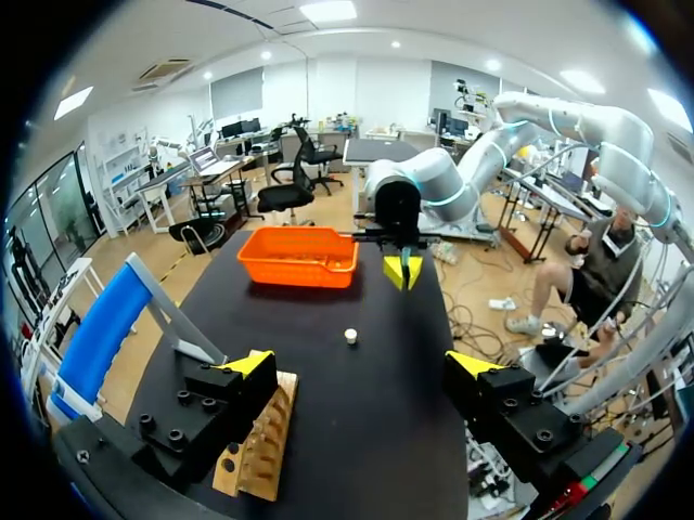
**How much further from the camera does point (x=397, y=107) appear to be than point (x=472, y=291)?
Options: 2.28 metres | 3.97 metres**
2.28 metres

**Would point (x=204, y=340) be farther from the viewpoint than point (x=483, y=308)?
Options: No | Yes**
No

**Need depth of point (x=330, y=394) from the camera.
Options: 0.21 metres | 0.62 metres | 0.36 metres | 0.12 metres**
0.36 metres

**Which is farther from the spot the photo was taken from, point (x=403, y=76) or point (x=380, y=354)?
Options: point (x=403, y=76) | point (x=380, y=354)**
point (x=403, y=76)

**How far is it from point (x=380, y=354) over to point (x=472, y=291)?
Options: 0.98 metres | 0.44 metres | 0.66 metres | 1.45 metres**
1.45 metres

